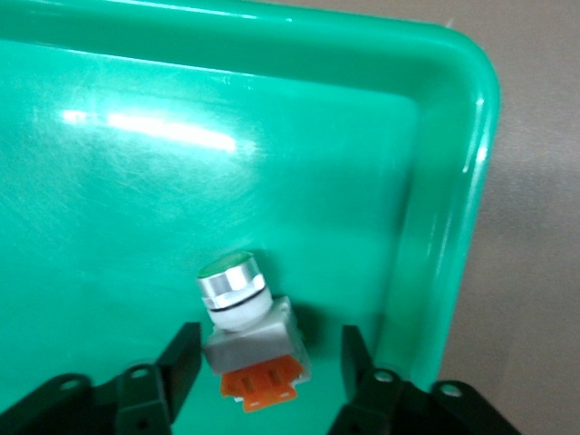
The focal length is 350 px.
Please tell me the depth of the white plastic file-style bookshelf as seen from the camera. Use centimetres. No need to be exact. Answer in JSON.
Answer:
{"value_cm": null}
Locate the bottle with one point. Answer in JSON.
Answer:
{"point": null}
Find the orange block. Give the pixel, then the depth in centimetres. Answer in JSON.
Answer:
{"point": [246, 340], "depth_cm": 14}
